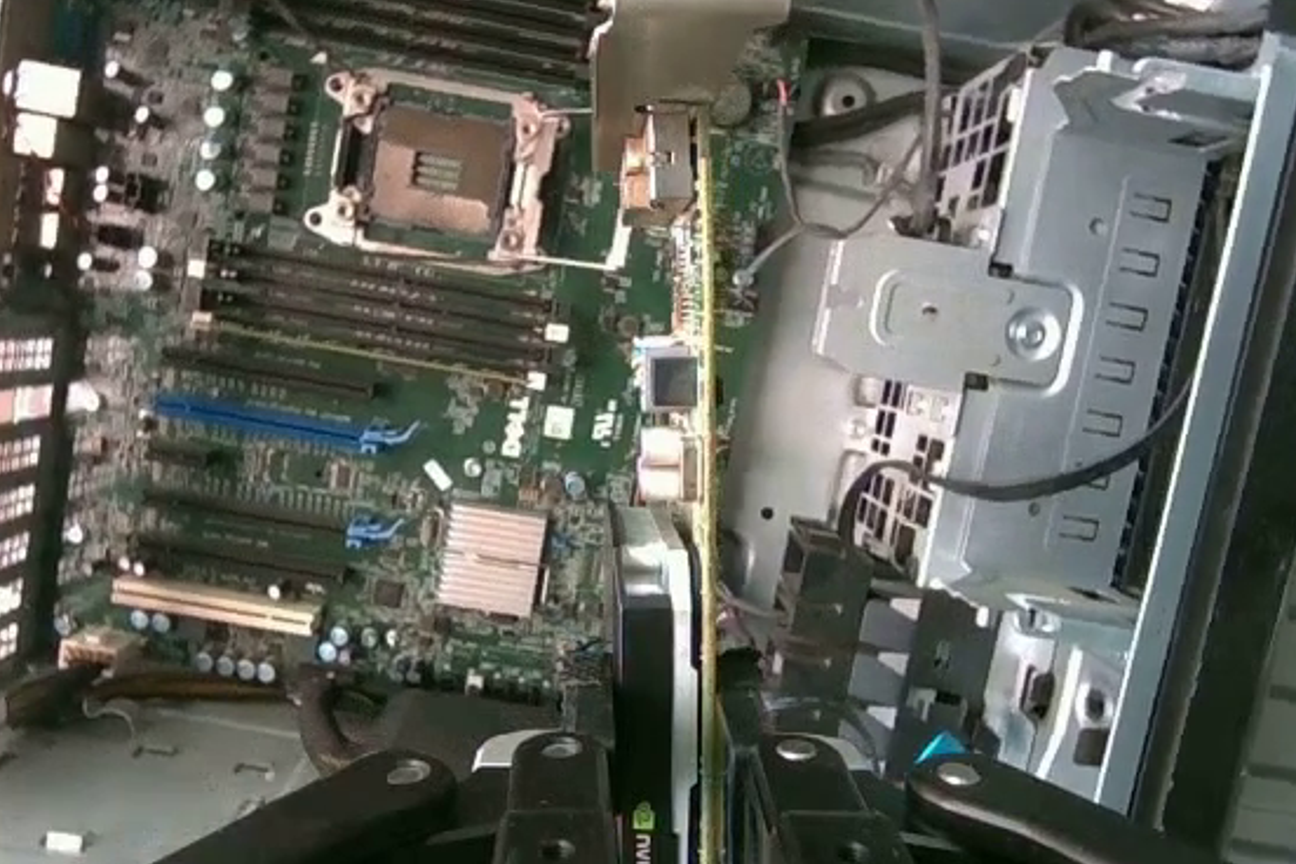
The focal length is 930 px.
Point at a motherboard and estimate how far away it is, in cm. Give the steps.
Pixel: (390, 343)
Edge pixels: (71, 271), (740, 372)
Apparent span = √((740 − 71)² + (372 − 271)²) = 677 px
Real span ≈ 28.7 cm
Distance = focal length × real span / apparent span = 930 × 28.7 / 677 = 39.4 cm
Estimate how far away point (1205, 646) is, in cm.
26.0
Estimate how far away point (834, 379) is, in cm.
41.5
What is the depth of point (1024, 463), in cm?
32.3
